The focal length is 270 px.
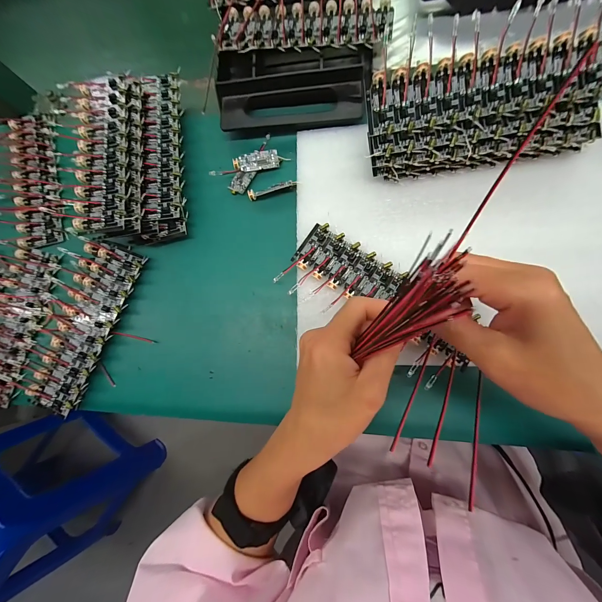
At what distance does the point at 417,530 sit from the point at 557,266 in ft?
0.751

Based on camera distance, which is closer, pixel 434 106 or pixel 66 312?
pixel 434 106

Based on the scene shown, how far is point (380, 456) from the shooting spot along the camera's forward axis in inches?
12.59

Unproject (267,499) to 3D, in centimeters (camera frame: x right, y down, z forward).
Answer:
(-2.4, 14.4, 19.6)

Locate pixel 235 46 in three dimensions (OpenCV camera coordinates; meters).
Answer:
(-0.061, -0.237, 0.252)

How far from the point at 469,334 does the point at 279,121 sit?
25.6 cm

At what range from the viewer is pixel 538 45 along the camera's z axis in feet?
0.633

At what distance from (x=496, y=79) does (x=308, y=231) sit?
0.176 metres

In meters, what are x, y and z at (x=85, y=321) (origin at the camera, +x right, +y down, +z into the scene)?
(-0.205, 0.020, 0.258)

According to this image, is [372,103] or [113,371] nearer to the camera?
[372,103]

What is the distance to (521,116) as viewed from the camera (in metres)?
0.201

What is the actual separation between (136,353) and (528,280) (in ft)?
0.986

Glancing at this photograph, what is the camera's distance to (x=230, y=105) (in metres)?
0.263

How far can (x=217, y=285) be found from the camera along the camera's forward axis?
10.23 inches

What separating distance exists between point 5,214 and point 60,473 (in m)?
1.212

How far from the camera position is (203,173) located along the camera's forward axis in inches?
10.52

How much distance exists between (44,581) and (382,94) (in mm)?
2046

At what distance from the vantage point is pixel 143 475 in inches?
36.97

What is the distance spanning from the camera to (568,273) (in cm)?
21.8

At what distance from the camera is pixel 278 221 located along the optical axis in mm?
260

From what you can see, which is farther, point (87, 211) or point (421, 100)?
point (87, 211)
